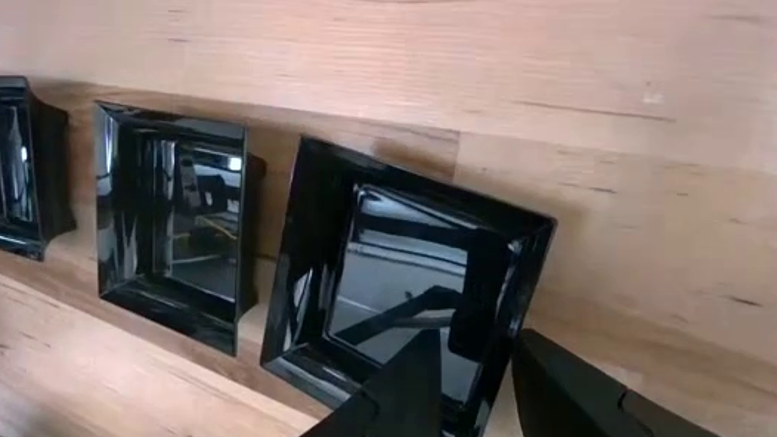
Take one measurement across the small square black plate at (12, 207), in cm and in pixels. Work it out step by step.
True size ≈ 6.4 cm
Edges: (15, 77), (15, 253)
Size in the image = 253 − 77 = 176 px
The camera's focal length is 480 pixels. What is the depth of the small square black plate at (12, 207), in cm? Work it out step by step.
Depth = focal length × true size / size in the image = 480 × 6.4 / 176 = 17.5 cm
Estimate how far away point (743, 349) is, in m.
0.09
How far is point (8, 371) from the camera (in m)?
0.23
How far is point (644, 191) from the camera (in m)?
0.10
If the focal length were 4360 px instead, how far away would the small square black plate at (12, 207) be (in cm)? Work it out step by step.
Depth = focal length × true size / size in the image = 4360 × 6.4 / 176 = 158.5 cm
